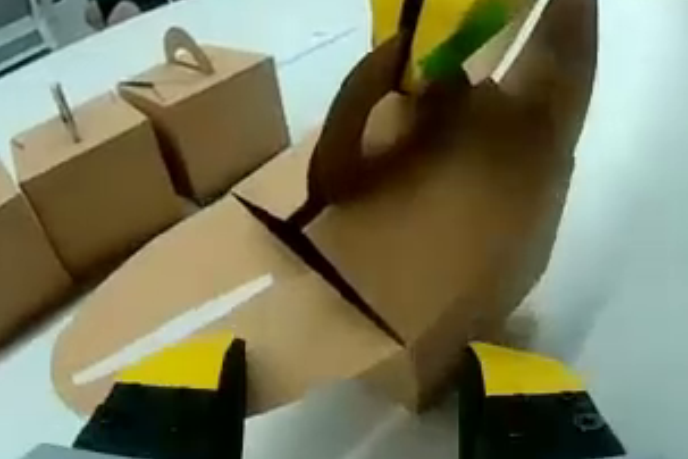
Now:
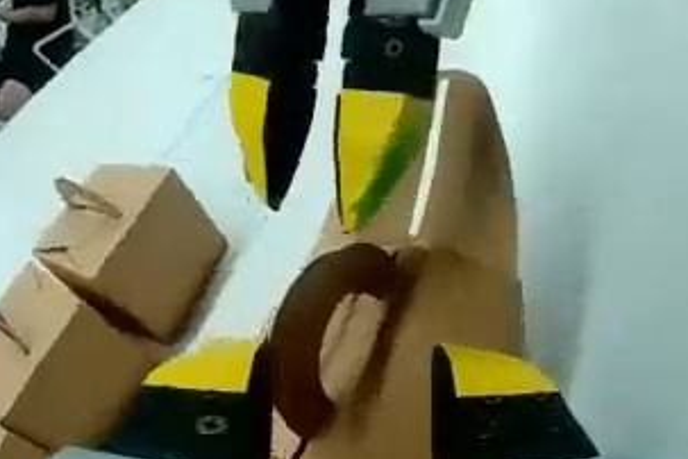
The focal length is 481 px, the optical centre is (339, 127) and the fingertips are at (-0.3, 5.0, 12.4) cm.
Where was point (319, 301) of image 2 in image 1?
[376, 82]
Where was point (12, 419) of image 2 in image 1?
[33, 186]
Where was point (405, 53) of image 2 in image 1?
out of view
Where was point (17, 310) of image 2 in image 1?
[85, 113]
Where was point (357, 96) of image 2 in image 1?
out of view
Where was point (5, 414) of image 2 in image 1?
[28, 179]
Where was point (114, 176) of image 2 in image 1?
[215, 51]
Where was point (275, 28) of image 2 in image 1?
out of view
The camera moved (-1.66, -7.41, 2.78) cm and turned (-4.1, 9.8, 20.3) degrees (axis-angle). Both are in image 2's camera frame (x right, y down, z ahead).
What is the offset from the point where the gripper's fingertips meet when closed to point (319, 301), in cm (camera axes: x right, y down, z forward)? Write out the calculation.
In image 1: (376, 82)
Lens distortion: small
With the camera's turn undone = (376, 82) rotated by (4.1, -9.8, -20.3) degrees = (271, 52)
Disparity in y = 52 - 301 = -249 px
Pixels from centre = 52 - 127 = -75 px
Depth = (focal length * move down - pixels from centre * move ahead) / disparity = (481 * (-7.41) - (-75) * 2.78) / (-249) = (-3564.21 - (-208.5)) / (-249) = -3355.71 / (-249) = 13.5 cm
Right of the camera ~ -0.6 cm
Down from the camera ~ 5.1 cm
From the fingertips = (right, down, depth) - fingertips = (-0.6, 5.1, 13.5) - (-0.3, 5.0, 12.4) = (-0.3, 0.1, 1.1) cm
Between the fingers? maybe
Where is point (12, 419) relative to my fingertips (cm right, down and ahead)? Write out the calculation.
In image 1: (33, 186)
Lens distortion: too large to triangulate
Estimated depth ~ 18.7 cm
Right of the camera ~ -18.6 cm
Down from the camera ~ 16.5 cm
From the fingertips = (right, down, depth) - fingertips = (-18.6, 16.5, 18.7) - (-0.3, 5.0, 12.4) = (-18.3, 11.5, 6.3) cm
Between the fingers? no
